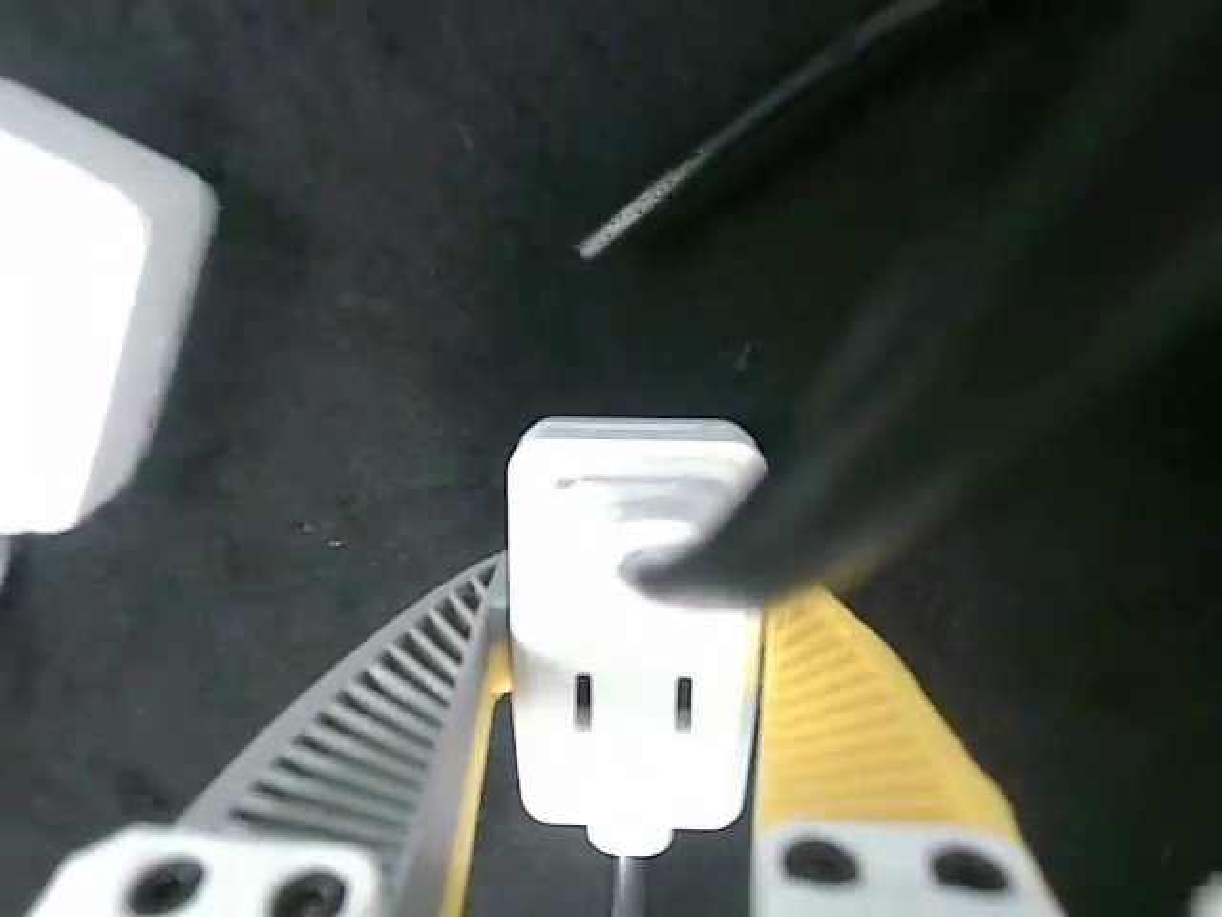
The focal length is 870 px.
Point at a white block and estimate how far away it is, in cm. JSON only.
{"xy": [77, 323], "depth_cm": 10.2}
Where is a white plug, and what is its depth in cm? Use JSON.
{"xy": [632, 755], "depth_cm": 11.5}
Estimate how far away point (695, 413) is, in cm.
12.4
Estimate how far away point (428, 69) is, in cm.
10.9
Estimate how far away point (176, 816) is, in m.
0.16
